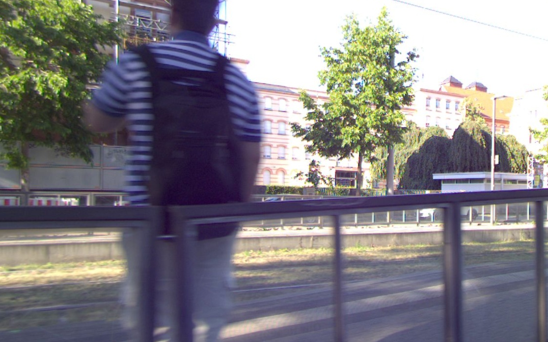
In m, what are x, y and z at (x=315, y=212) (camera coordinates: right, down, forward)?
(0.16, 0.15, 1.81)

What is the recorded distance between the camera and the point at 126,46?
179 cm

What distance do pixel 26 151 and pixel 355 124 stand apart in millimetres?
14700

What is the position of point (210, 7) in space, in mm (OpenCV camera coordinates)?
(-222, -577, 1861)

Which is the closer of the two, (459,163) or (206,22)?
(206,22)

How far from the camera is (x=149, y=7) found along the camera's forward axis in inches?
74.2

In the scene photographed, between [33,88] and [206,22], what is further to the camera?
[33,88]

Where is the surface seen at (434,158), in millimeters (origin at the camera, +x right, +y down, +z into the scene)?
(16351, -1246, 47306)

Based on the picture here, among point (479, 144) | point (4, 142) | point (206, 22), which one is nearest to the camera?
point (206, 22)

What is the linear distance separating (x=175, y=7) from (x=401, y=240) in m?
11.4

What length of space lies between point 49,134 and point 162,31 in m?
21.2

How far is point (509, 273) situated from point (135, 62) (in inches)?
160

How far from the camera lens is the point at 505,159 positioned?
46749mm

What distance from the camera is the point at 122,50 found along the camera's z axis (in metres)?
1.79

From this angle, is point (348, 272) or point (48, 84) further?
point (48, 84)

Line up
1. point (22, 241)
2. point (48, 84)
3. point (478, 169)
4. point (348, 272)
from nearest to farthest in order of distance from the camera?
point (348, 272)
point (22, 241)
point (48, 84)
point (478, 169)

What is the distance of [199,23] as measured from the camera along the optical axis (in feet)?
6.19

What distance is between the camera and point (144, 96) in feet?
5.54

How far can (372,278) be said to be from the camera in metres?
7.15

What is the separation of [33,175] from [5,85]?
526cm

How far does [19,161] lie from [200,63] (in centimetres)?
2094

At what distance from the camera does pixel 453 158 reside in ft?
149

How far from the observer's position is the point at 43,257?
9.40 metres
